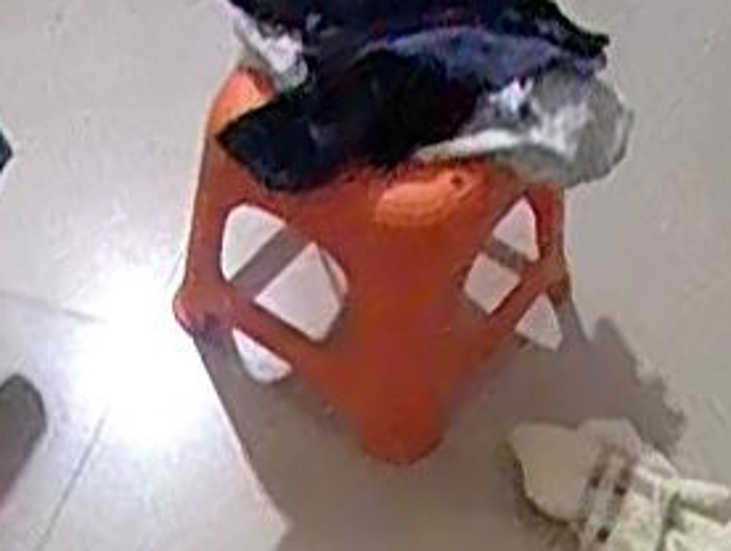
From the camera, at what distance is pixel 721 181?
1.57 m

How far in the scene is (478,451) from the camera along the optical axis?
4.802 feet

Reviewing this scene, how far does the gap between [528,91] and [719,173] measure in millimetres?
406

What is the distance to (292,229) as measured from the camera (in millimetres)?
1432

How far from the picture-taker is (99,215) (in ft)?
5.74

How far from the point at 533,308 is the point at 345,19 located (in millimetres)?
348

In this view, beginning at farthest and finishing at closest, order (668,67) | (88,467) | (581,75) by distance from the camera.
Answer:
(668,67)
(88,467)
(581,75)

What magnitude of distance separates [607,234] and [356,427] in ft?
1.12

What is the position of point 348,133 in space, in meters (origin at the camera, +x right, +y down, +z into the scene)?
(-0.015, -0.127, 1.356)

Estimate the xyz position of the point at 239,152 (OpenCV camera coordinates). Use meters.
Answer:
(-0.110, -0.108, 1.328)

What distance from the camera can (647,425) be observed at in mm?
1514

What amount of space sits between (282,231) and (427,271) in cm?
15.9

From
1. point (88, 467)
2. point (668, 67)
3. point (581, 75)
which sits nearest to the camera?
point (581, 75)

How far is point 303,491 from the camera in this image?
1.44m

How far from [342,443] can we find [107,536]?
0.800ft

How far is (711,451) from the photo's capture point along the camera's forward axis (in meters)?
1.51

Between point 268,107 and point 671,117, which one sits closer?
point 268,107

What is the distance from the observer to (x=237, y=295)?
1.48 metres

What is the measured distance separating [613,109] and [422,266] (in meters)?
0.22

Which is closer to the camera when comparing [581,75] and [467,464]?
[581,75]

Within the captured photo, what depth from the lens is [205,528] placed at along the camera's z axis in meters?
1.41

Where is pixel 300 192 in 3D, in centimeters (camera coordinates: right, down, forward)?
(-6.0, -7.7, 139.1)
